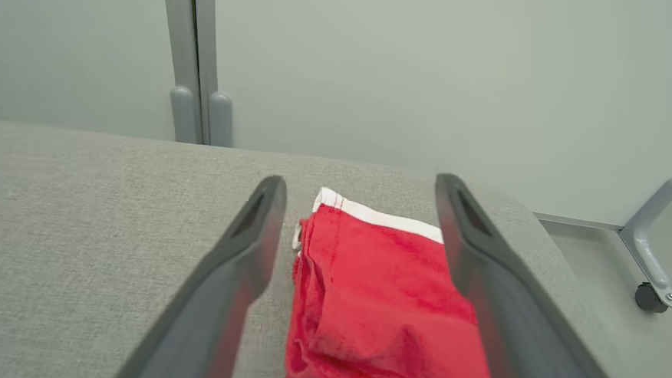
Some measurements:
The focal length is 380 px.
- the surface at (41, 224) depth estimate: 0.274 meters
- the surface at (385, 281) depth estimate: 0.234 meters
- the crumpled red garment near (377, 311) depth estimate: 0.195 meters
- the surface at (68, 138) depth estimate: 0.356 meters
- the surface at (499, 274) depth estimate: 0.075 meters
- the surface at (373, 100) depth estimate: 0.694 meters
